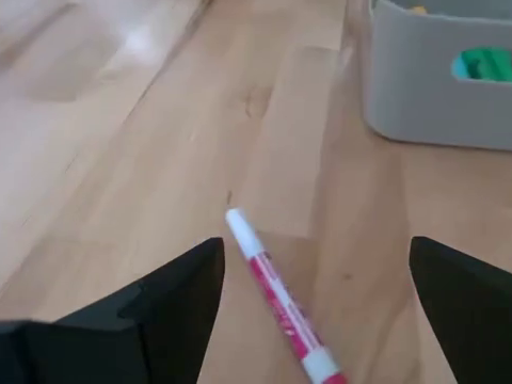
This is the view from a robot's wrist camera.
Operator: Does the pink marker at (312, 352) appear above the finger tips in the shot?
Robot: No.
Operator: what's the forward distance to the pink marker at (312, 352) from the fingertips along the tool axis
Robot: 9 mm.
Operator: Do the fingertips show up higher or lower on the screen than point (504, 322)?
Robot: Higher.
